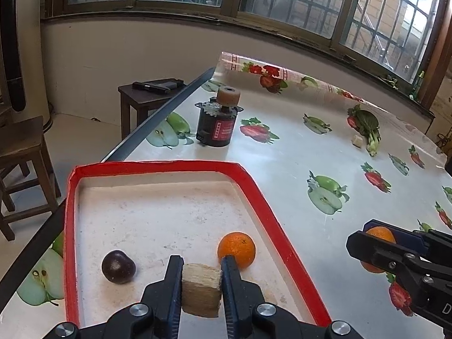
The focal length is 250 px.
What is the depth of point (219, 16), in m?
1.134
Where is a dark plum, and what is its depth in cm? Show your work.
Position in the image: (119, 266)
Endpoints: (105, 255), (131, 281)
Size in the image = √((131 − 105)² + (281 − 255)²) = 37 px
Actual size ≈ 3.0 cm
Distance = focal length × actual size ÷ size in the image = 250 × 3.0 ÷ 37 = 20.3 cm
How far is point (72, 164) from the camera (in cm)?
142.4
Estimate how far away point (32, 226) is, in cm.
103.5
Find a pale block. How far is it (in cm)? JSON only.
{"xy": [201, 291], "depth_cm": 10.4}
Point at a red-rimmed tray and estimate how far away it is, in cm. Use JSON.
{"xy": [281, 246], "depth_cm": 24.6}
